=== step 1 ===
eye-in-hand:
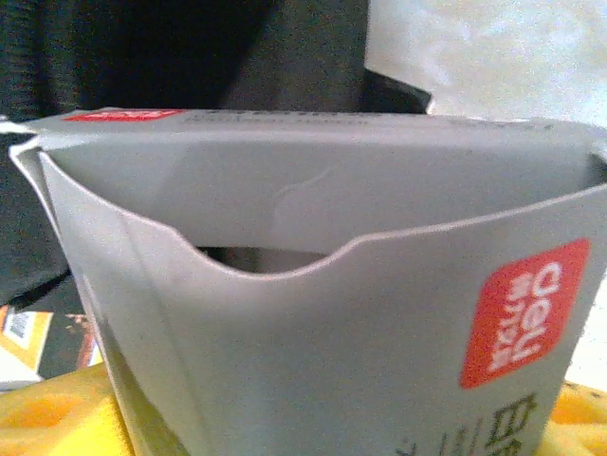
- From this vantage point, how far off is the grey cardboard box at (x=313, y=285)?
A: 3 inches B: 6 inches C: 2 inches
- C
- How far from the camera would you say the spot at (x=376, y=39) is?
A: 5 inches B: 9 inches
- B
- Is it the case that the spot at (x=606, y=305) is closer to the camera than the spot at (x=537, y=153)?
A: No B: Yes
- A
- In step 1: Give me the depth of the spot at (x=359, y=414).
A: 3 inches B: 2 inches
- B
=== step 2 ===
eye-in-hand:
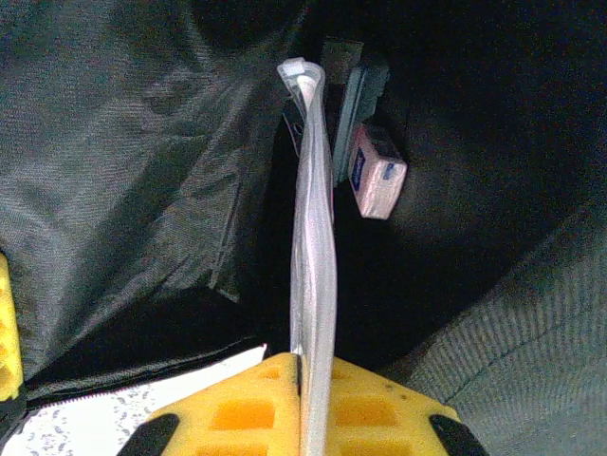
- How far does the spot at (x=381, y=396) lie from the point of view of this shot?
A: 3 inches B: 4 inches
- A
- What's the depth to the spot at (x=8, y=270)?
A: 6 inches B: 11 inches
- A
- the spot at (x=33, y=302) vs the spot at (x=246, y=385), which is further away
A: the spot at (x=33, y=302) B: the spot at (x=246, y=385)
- A
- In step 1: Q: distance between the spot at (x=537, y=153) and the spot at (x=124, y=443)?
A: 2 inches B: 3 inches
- B
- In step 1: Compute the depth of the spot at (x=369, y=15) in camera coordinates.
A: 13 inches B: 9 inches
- B
